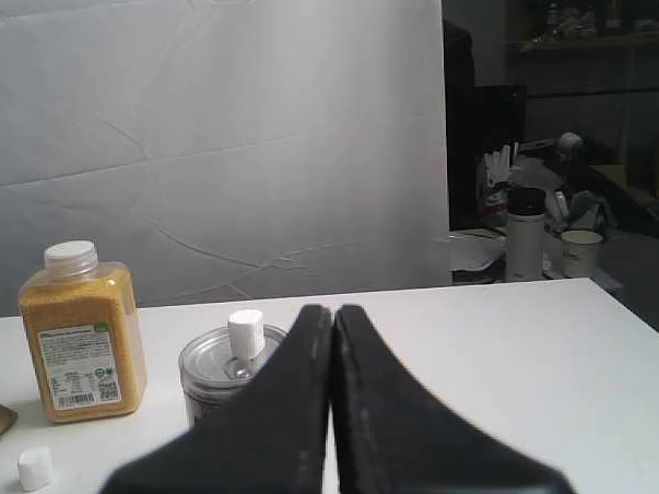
[INFO] farther of the spot at column 252, row 225 and the table at pixel column 85, row 461: The spot at column 252, row 225.
[INFO] which nearer the spot at column 138, row 131 vs the can at pixel column 206, row 389: The can at pixel column 206, row 389.
[INFO] nearest to cam (the spot at column 60, row 434|the spot at column 142, row 184): The spot at column 60, row 434.
